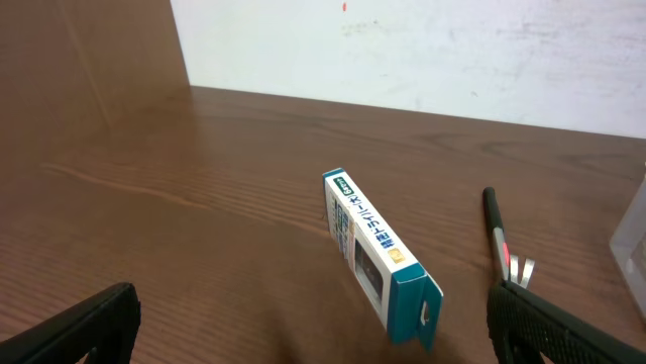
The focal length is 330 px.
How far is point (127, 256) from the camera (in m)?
0.324
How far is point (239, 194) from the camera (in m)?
0.404
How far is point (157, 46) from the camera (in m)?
0.628
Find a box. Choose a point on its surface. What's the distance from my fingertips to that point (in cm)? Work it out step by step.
Where the fingertips would meet: at (321, 298), depth ≈ 9.5 cm
Box: at (402, 289), depth ≈ 20.7 cm
Forward = object depth − fingertip depth = 20.7 − 9.5 = 11.2 cm
Right of the fingertips ≈ 5.0 cm
Down from the fingertips ≈ 3.4 cm
Distance = √(forward² + right² + down²) = √(11.2² + 5.0² + 3.4²) = 12.7 cm
